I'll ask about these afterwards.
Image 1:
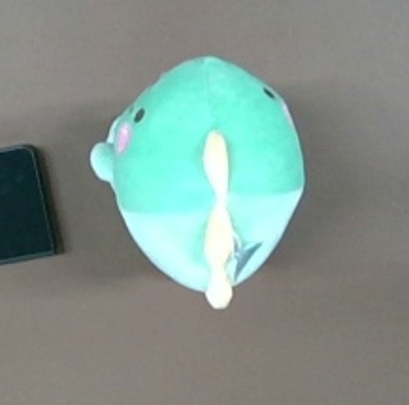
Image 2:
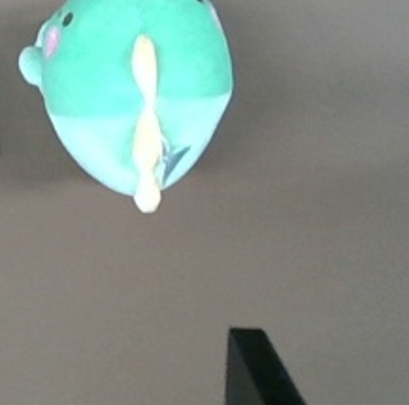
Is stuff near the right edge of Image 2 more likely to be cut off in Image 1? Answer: Yes.
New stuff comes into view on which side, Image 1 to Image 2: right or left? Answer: Right.
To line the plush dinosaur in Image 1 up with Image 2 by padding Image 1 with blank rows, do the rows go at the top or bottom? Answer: Bottom.
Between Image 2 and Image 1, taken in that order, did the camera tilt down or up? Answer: Up.
